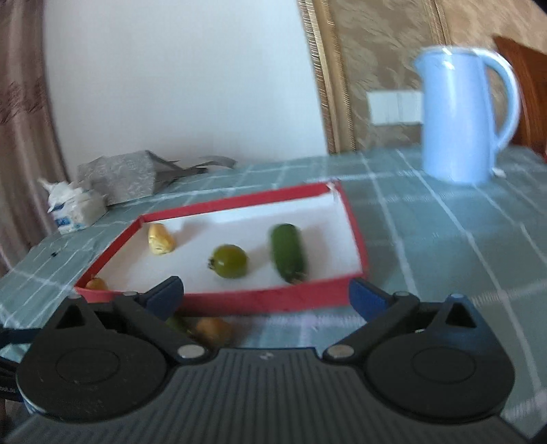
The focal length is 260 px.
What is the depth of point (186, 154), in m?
0.865
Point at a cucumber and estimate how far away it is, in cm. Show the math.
Position in the image: (287, 252)
Endpoints: (272, 257), (303, 250)
Span in pixels = sqrt((303 - 272)^2 + (257 - 250)^2) = 32 px
True span ≈ 3.1 cm
Depth = focal length * true span / span in pixels = 260 * 3.1 / 32 = 25.2 cm
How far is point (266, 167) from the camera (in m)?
0.606
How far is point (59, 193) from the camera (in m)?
0.498
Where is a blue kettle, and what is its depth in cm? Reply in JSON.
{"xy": [462, 144], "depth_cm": 31.5}
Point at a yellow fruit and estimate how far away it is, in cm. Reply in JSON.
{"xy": [160, 241], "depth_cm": 31.8}
